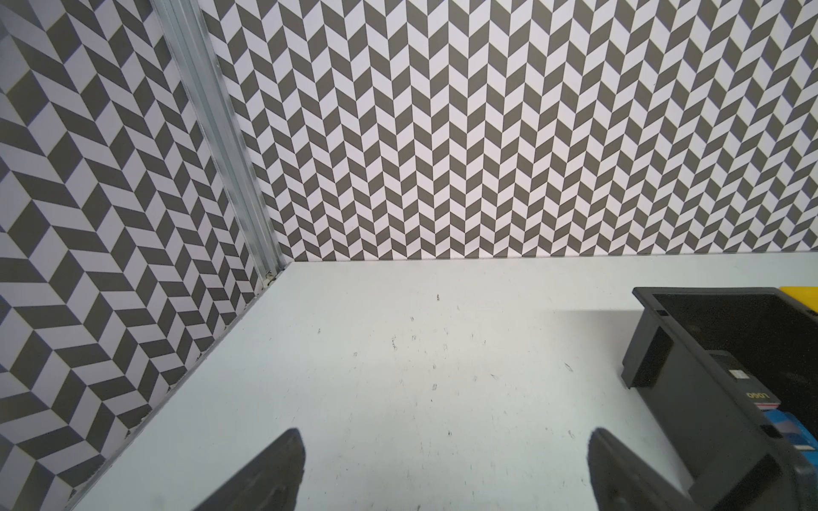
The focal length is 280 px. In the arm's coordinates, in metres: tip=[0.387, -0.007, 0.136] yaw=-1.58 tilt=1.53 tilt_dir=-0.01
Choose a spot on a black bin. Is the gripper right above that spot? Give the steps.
Black bin: pixel (748, 469)
Going straight down, the gripper lands: below the image
Error right in the image ≈ 0.169 m
Error up in the image ≈ 0.027 m
Image right, in the arm's axes = (cos(yaw), sin(yaw)) = (cos(-1.58), sin(-1.58)) = (-0.009, -1.000)
Image up, in the arm's axes = (-sin(yaw), cos(yaw)) = (1.000, -0.009)
Move = error right × image right + error up × image up = 0.169 × (-0.009, -1.000) + 0.027 × (1.000, -0.009) = (0.025, -0.169) m
Goal = tip + move = (0.387, -0.007) + (0.025, -0.169) = (0.412, -0.176) m
Distance to move = √(0.025² + (-0.169)²) = 0.171 m
Lined up (within 0.02 m)? 0.171 ≥ 0.02, so no
